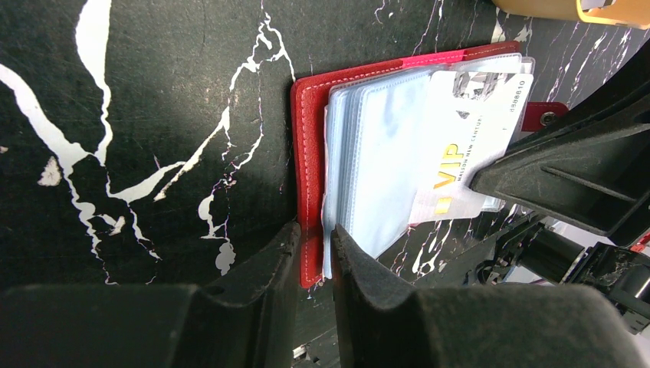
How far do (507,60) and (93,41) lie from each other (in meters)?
0.163

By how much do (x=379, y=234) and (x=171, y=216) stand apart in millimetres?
102

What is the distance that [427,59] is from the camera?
5.94 inches

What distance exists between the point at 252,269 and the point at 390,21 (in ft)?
0.356

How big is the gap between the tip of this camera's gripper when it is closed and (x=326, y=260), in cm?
2.0

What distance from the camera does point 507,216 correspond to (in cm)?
36.5

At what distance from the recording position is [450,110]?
0.154m

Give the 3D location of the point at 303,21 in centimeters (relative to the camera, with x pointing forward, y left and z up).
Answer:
(10.8, 0.5, 5.4)

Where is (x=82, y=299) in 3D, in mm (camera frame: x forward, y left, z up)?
(33, 24, -11)

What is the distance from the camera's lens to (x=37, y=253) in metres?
0.089

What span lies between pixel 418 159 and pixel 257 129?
87 mm

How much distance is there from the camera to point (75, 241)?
3.69 inches

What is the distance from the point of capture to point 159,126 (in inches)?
3.72

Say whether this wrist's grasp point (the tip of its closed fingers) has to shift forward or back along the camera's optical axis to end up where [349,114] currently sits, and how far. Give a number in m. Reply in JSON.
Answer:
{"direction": "back", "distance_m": 0.026}

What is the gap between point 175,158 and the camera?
102 mm

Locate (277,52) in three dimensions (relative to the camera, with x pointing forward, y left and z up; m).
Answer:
(0.107, 0.014, 0.044)

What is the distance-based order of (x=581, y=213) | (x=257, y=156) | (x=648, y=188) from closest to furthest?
1. (x=257, y=156)
2. (x=648, y=188)
3. (x=581, y=213)

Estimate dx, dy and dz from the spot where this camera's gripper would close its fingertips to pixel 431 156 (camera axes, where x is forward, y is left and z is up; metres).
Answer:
(0.017, -0.059, 0.033)

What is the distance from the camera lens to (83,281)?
0.330 feet

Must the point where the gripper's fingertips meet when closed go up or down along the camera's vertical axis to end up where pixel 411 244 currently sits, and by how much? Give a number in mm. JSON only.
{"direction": "down", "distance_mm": 24}

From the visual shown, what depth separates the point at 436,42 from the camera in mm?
155

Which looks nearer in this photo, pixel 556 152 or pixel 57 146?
pixel 57 146

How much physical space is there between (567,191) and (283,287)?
0.574 feet

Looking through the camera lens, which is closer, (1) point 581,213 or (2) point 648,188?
(2) point 648,188

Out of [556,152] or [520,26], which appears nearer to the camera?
[556,152]

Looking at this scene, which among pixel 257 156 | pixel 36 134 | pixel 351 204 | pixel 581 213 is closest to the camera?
pixel 36 134

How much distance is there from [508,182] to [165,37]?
0.173 m
